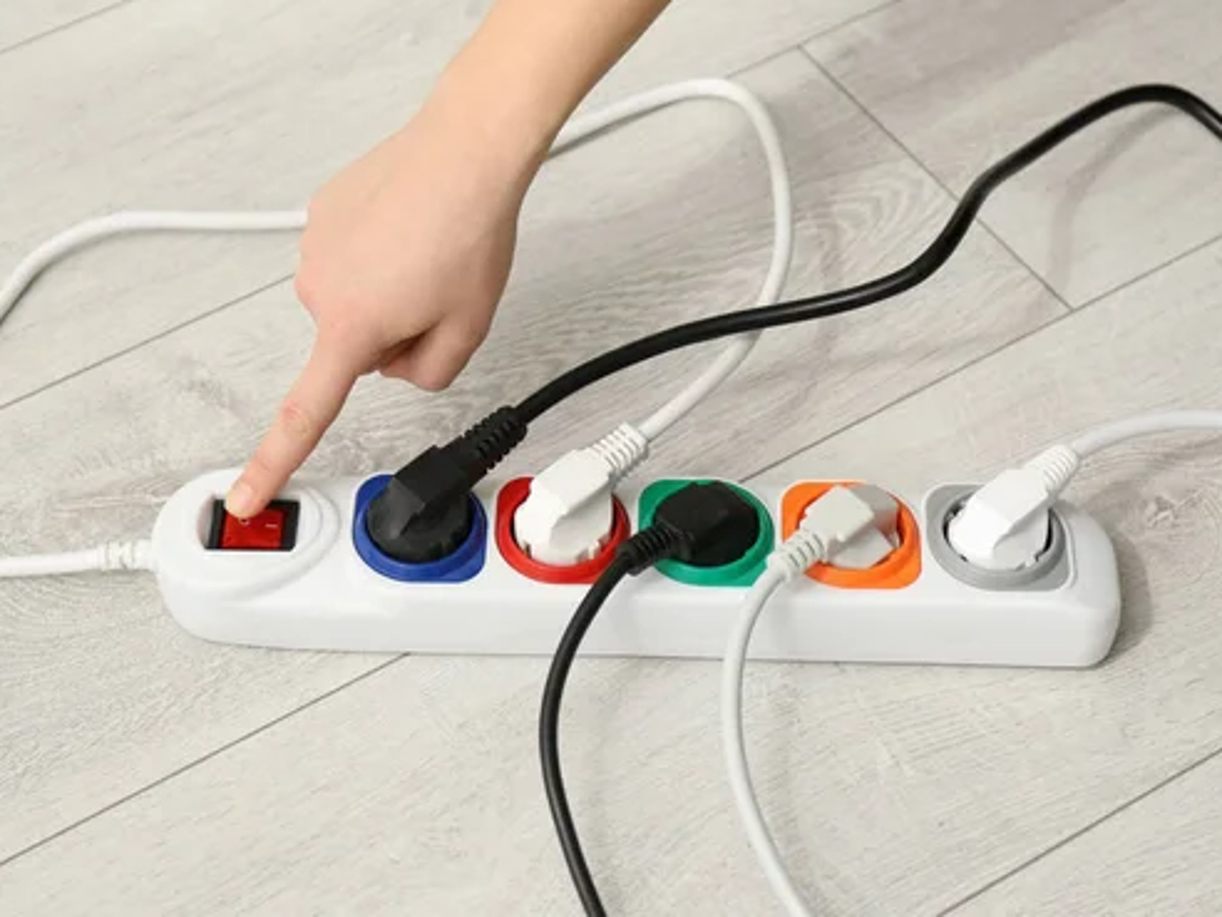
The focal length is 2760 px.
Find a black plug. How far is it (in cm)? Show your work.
Position in the image: (440, 490)
Edges: (383, 552), (515, 411)
Apparent size = √((515 − 383)² + (552 − 411)²) = 193 px
Actual size ≈ 7.2 cm
Distance from the camera = focal length × actual size / apparent size = 2760 × 7.2 / 193 = 103.0 cm
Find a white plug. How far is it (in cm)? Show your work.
Position in the image: (577, 500)
Edges: (530, 555), (634, 428)
Apparent size = √((634 − 530)² + (555 − 428)²) = 164 px
Actual size ≈ 6.1 cm
Distance from the camera = focal length × actual size / apparent size = 2760 × 6.1 / 164 = 102.7 cm
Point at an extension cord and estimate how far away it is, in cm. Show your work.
Position in the image: (644, 605)
Edges: (160, 575), (1113, 612)
Apparent size = √((1113 − 160)² + (612 − 575)²) = 954 px
Actual size ≈ 35.9 cm
Distance from the camera = focal length × actual size / apparent size = 2760 × 35.9 / 954 = 103.9 cm
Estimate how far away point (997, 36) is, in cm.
127.0
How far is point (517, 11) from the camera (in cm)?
99.1
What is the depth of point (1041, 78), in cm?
125.0
